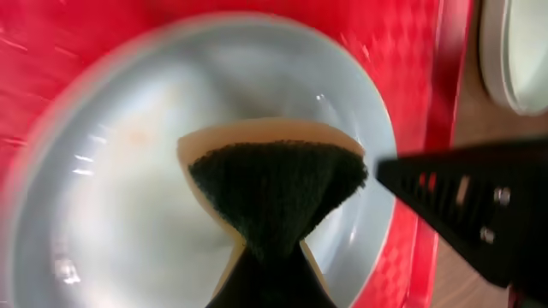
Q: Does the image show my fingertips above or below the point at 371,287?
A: above
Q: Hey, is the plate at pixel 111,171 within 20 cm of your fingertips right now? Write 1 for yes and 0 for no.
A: 1
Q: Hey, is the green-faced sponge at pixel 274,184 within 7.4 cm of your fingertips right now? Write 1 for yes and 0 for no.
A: 1
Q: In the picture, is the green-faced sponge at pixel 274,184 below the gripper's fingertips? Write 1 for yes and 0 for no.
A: 0
